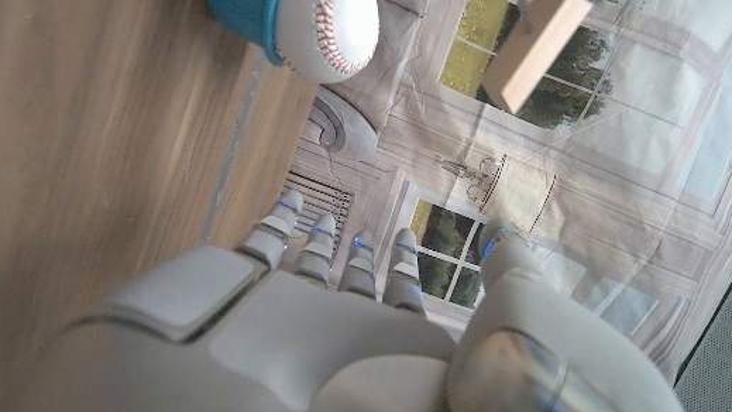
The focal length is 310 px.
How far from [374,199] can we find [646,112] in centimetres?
48.2

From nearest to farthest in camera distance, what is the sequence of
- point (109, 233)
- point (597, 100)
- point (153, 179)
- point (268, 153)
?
1. point (109, 233)
2. point (153, 179)
3. point (268, 153)
4. point (597, 100)

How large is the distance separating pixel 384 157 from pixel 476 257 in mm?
266

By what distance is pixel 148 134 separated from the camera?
0.191 meters

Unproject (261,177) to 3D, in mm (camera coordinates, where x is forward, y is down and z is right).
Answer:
(426, -35, -138)

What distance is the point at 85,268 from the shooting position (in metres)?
0.180

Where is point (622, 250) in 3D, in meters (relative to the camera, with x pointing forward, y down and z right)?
(0.570, 0.078, 0.487)

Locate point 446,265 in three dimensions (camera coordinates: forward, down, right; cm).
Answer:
(62.8, 11.4, 16.5)

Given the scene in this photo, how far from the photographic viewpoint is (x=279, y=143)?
1.462 ft

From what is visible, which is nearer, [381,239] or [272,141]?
[272,141]

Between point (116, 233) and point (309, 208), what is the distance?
1.341ft

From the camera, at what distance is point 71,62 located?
5.20 inches

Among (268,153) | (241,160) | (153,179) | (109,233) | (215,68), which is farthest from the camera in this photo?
(268,153)

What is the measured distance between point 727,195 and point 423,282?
575mm

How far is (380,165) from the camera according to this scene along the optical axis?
23.38 inches

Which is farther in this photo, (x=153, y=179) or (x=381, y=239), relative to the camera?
(x=381, y=239)

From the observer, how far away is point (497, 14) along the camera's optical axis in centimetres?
53.9

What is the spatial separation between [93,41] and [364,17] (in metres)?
0.131

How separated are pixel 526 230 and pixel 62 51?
0.649 metres

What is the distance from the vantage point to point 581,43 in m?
0.515

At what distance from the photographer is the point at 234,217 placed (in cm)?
38.5

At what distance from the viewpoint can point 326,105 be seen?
57.3 cm

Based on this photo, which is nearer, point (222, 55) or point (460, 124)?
point (222, 55)
